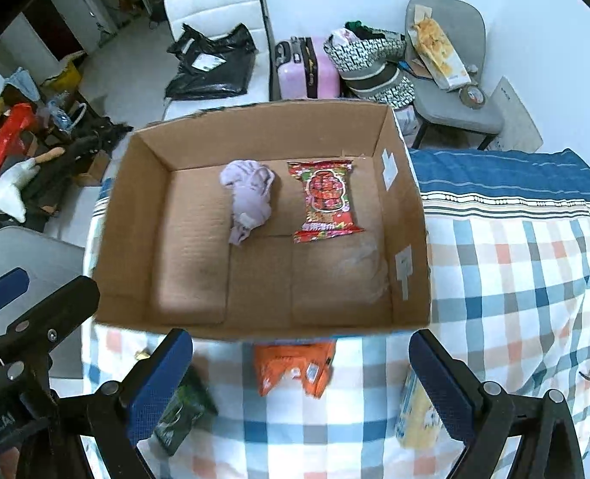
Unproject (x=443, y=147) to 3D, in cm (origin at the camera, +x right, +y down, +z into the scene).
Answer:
(76.3, -48.6, 116.0)

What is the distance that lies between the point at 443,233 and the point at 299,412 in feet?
0.975

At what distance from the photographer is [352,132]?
1.065 feet

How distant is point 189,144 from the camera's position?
0.334 m

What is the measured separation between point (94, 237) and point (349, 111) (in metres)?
0.453

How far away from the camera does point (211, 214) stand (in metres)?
0.357

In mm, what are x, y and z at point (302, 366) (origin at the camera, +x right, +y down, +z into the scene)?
(8, 137, 265)

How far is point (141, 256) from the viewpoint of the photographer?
0.316 m

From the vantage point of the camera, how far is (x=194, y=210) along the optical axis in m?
0.361

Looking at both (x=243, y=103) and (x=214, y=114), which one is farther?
(x=243, y=103)

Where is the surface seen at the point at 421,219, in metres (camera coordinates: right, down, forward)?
(0.116, -0.019, 0.224)

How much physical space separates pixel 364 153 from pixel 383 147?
5.2cm

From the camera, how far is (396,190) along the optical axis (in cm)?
28.2

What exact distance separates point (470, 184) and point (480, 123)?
2.331 feet

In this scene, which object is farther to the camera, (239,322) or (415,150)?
(415,150)

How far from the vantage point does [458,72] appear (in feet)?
2.405

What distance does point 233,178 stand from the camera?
33.2 cm

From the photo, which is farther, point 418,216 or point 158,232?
point 158,232

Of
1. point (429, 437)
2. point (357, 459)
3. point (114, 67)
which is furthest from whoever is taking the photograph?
point (114, 67)

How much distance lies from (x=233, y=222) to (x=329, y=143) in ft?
0.556

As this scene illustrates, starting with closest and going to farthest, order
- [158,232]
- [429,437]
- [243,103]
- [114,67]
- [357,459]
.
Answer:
[429,437]
[357,459]
[158,232]
[243,103]
[114,67]

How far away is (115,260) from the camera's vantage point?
264 mm

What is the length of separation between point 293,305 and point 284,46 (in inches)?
40.67
